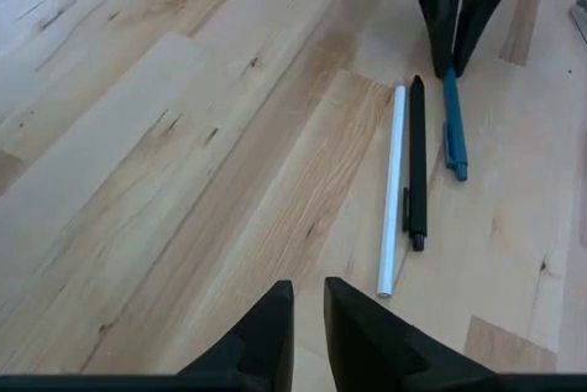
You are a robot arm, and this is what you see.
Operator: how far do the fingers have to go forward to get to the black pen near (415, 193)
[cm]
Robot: 14.0 centimetres
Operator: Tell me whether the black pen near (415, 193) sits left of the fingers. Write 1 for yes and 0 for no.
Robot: 0
